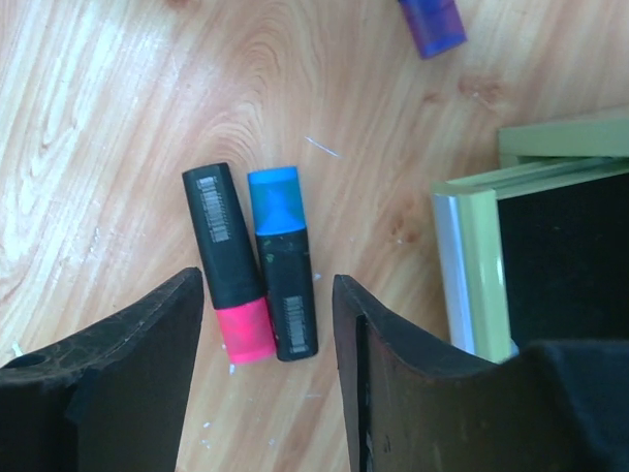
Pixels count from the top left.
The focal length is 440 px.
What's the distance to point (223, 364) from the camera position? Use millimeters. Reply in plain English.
The range from the camera to point (223, 364) is 249mm.

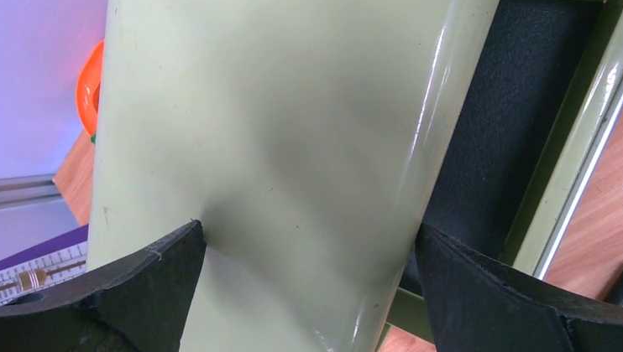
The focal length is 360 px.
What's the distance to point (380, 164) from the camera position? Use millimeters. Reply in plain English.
The range from the camera to point (380, 164) is 123mm.

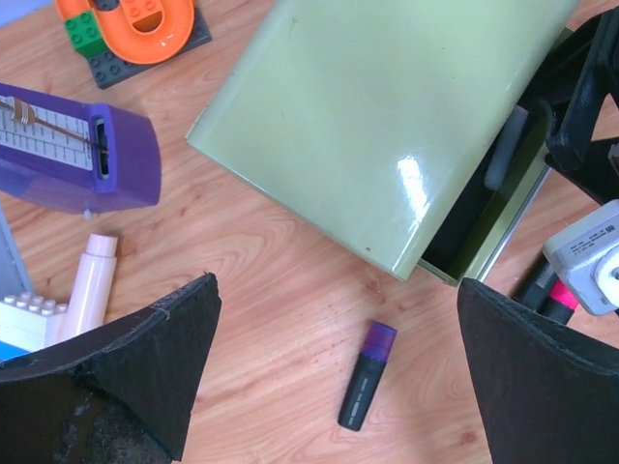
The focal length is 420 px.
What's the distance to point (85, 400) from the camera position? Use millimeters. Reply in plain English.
The range from the camera to point (85, 400) is 73mm.

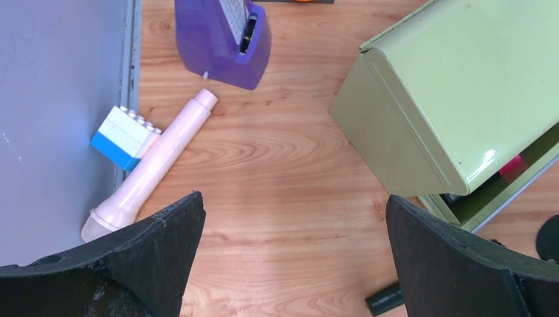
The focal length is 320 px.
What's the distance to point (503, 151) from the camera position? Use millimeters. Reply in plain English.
The range from the camera to point (503, 151) is 253mm.

